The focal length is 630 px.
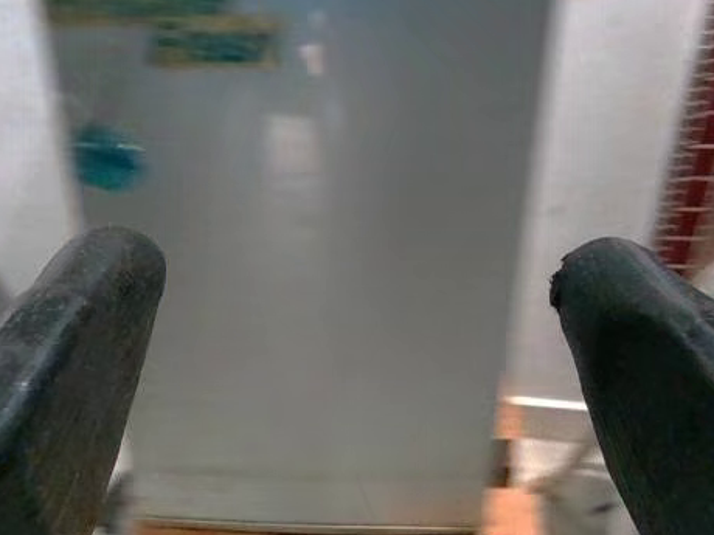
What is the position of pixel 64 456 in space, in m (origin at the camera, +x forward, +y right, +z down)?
(0.066, -0.032, 0.021)

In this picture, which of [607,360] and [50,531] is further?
[607,360]

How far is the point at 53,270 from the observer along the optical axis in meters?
0.078

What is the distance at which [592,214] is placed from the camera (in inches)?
38.14

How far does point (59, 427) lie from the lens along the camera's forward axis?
0.211 ft

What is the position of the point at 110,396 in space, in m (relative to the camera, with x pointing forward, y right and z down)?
(0.079, -0.032, 0.017)

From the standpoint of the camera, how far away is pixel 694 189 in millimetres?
906

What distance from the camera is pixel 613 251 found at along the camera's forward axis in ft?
0.317

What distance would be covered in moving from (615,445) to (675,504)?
0.044ft

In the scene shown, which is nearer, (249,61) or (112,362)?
(112,362)

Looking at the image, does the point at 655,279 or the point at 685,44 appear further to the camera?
the point at 685,44

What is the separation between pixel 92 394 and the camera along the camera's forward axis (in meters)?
0.072

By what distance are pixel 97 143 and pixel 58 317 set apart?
1.586 ft

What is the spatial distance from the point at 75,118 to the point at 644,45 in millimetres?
735

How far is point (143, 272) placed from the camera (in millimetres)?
90

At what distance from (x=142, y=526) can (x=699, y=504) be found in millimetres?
787

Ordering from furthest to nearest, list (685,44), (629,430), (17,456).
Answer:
(685,44)
(629,430)
(17,456)

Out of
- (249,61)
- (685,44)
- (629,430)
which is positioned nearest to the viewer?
(629,430)

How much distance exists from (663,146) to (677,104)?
0.061m

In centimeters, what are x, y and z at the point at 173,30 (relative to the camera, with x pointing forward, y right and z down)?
(45.4, -13.9, -17.9)

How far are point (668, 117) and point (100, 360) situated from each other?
967 millimetres

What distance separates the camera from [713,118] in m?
0.863

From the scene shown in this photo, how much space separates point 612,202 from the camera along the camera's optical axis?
3.142 feet
